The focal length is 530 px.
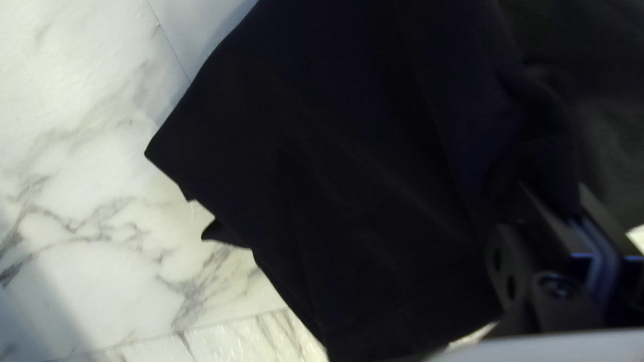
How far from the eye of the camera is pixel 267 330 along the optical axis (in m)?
0.416

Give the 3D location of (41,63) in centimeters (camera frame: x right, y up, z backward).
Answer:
(-20.2, 8.4, -39.4)

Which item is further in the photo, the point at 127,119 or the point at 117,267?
the point at 117,267

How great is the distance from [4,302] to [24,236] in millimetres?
97

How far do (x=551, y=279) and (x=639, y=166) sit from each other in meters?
0.167

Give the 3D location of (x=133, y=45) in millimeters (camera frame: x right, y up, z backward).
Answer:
(-125, 89, -362)

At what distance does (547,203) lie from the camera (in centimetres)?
13.6

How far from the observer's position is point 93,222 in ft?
1.433

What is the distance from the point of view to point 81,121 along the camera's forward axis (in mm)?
401

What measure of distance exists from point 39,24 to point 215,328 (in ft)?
0.853

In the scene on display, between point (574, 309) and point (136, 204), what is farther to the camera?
point (136, 204)

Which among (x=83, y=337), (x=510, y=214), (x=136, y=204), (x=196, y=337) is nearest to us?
(x=510, y=214)

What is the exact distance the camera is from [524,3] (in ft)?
0.832

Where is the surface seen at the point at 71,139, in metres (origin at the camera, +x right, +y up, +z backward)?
(-0.191, 0.031, -0.411)

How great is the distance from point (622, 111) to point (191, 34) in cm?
24.7

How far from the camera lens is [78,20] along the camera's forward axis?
0.370 m

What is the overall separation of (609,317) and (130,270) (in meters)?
0.402

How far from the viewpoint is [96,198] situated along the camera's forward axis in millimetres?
426

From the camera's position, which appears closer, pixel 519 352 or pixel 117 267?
pixel 519 352

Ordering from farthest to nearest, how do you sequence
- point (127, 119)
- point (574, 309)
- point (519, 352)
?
point (127, 119)
point (574, 309)
point (519, 352)

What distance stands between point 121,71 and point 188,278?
0.163 m

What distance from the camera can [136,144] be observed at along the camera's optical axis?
39.2 centimetres

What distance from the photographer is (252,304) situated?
41.1 cm
